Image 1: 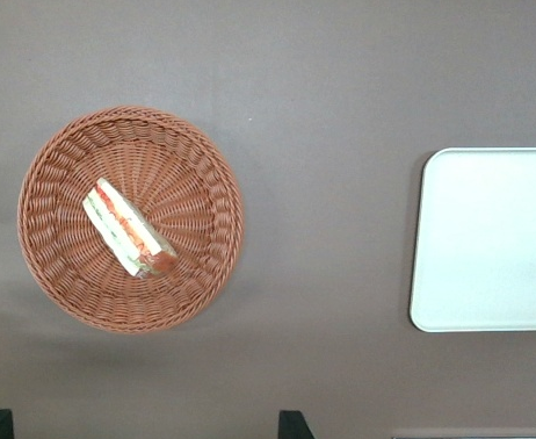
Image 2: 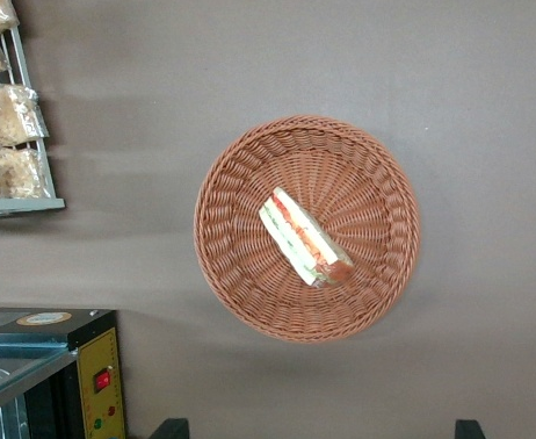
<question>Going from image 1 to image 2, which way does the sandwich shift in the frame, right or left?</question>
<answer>right</answer>
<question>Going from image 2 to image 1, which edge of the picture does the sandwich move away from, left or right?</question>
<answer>right</answer>
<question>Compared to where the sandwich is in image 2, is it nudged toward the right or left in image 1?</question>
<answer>left</answer>
